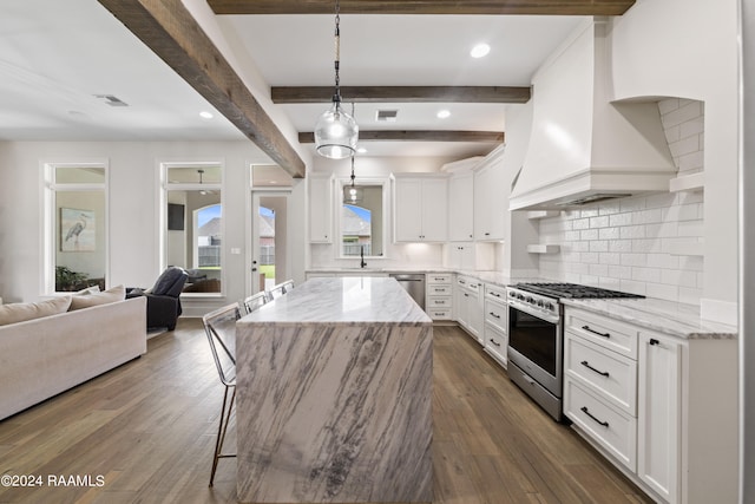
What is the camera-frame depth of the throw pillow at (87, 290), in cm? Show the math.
Opposite edges: (76, 293), (99, 288)
Physical size across the view ≈ 26.4 cm
Apparent size = √((99 − 76)² + (293 − 288)²) = 24 px
Focal length ≈ 340 px
Distance = focal length × physical size ÷ apparent size = 340 × 26.4 ÷ 24 = 374.0 cm
